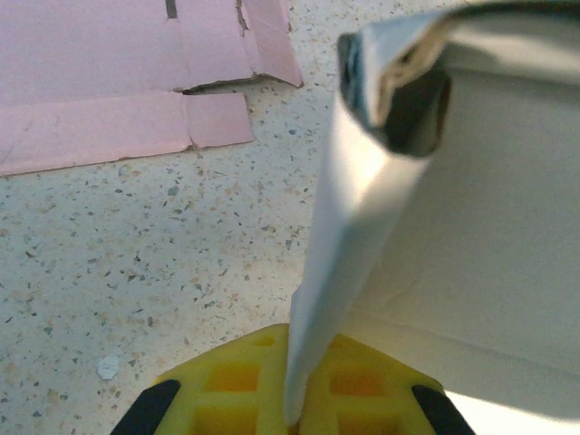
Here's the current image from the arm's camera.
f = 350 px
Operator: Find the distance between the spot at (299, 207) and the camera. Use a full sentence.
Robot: The spot at (299, 207) has a depth from the camera of 15.7 centimeters.
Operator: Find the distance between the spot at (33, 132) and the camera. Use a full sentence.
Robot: The spot at (33, 132) has a depth from the camera of 14.7 centimeters.
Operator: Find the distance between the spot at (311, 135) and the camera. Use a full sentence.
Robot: The spot at (311, 135) has a depth from the camera of 17.3 centimeters.
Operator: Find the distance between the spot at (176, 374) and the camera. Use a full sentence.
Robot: The spot at (176, 374) has a depth from the camera of 6.6 centimeters.
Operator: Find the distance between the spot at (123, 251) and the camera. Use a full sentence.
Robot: The spot at (123, 251) has a depth from the camera of 13.9 centimeters.
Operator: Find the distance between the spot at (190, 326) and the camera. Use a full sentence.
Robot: The spot at (190, 326) has a depth from the camera of 13.2 centimeters.
